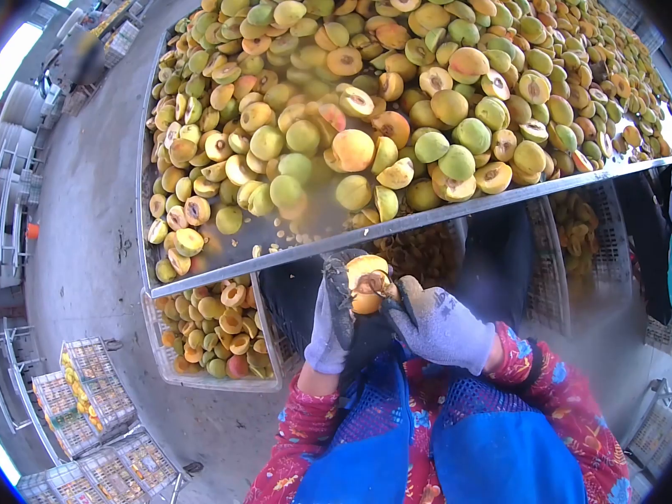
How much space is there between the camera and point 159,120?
46.8cm

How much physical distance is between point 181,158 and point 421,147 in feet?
1.576

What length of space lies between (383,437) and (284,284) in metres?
0.343

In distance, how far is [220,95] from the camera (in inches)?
16.67

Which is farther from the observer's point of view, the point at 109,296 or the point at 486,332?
the point at 109,296

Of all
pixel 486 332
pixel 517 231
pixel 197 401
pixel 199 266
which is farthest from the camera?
pixel 197 401

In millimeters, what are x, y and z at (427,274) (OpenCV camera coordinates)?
(232, 56, 627)

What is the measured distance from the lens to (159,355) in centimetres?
71.1

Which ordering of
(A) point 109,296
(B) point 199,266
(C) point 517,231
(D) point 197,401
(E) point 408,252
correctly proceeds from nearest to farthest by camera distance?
(C) point 517,231 < (B) point 199,266 < (E) point 408,252 < (D) point 197,401 < (A) point 109,296

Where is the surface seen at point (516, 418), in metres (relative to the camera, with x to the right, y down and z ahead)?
(0.183, 0.166, 0.171)

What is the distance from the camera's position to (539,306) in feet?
2.036

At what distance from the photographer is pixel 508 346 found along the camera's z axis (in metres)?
0.238

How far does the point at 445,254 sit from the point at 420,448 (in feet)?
1.694

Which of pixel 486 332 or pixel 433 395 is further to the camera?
pixel 433 395

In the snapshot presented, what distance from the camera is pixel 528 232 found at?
0.412 metres

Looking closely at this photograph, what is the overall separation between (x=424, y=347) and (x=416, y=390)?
0.094 metres

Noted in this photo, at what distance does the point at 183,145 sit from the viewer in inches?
17.36

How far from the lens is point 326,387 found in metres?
0.305

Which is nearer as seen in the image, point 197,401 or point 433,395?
point 433,395

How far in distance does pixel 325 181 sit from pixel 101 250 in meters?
1.648

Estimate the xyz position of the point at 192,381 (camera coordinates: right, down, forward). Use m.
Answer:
(-0.476, 0.429, 0.680)

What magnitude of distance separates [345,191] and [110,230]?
1595 mm

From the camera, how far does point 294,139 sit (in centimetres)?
41.5
